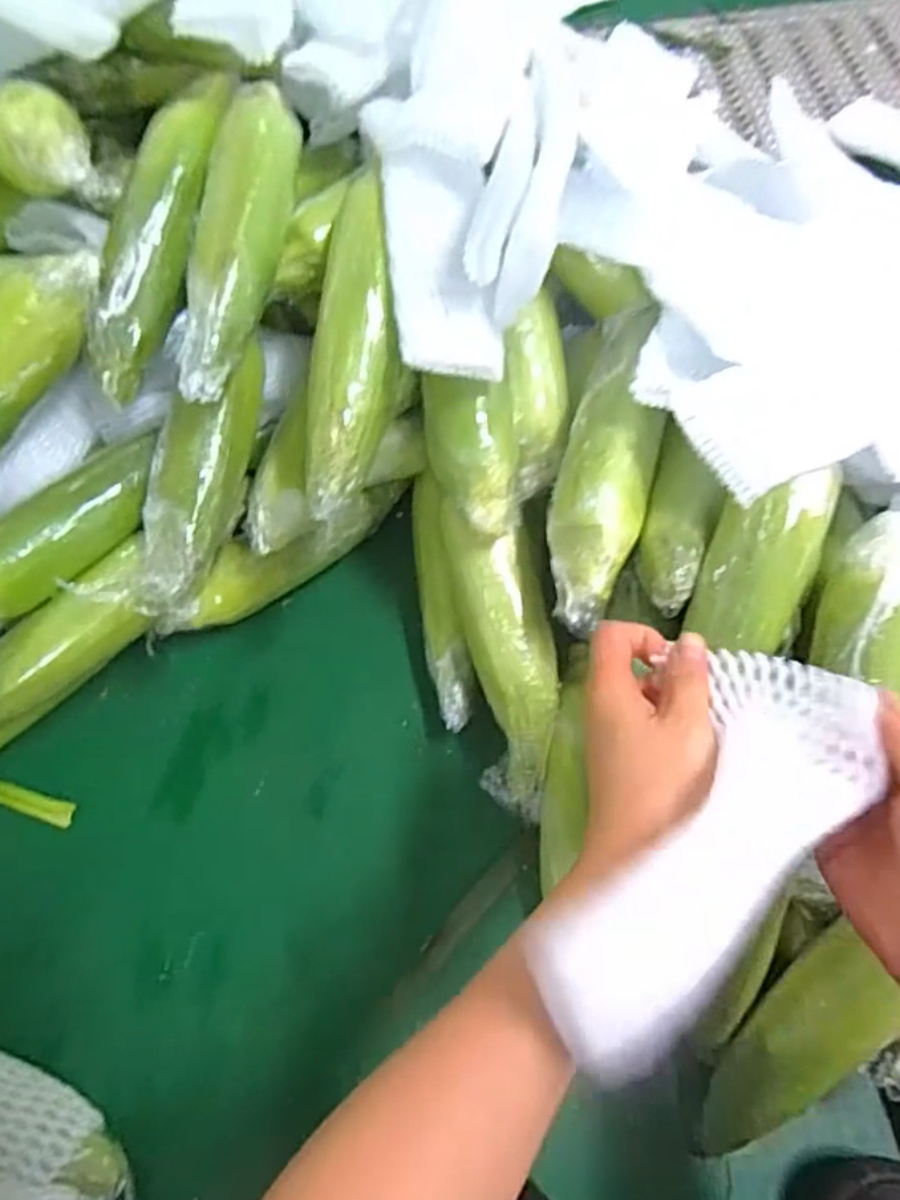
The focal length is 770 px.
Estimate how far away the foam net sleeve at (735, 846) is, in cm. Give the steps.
Edges: (837, 672), (580, 1071)
Real span ~ 19.1 cm
Apparent span = sqrt((837 - 580)**2 + (1071 - 672)**2) = 475 px
Depth = focal length * real span / apparent span = 770 * 19.1 / 475 = 31.0 cm
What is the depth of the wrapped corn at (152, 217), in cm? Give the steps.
Edges: (205, 74), (118, 405)
Real span ~ 22.2 cm
Apparent span = sqrt((205 - 118)**2 + (405 - 74)**2) = 342 px
Depth = focal length * real span / apparent span = 770 * 22.2 / 342 = 50.0 cm
